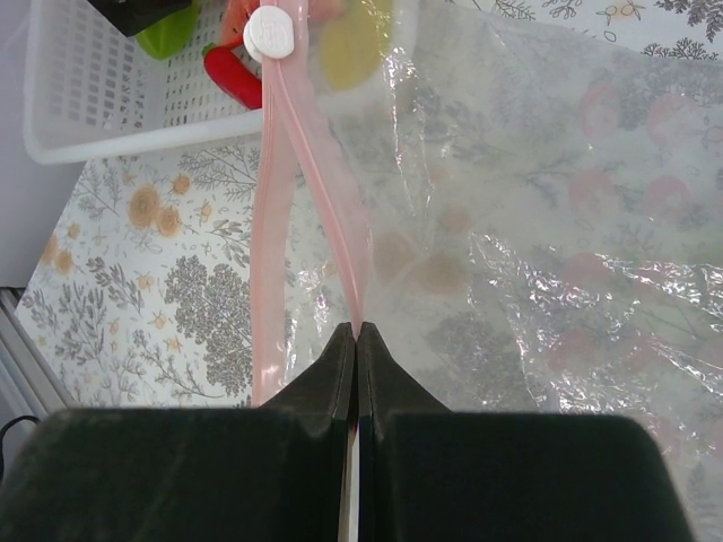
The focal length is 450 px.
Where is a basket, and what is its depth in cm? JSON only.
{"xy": [102, 101], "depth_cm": 41.1}
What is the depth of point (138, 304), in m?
0.448
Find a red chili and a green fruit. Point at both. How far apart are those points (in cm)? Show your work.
Red chili: pixel (227, 72), depth ~ 36.5 cm
Green fruit: pixel (162, 40), depth ~ 40.8 cm
Offset across the image ~ 9.0 cm
Depth offset = 40.8 - 36.5 = 4.3 cm
Distance = sqrt(offset across the image**2 + depth offset**2) = sqrt(9.0**2 + 4.3**2) = 10.0 cm
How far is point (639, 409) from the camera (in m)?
0.256
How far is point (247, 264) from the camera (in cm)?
39.0
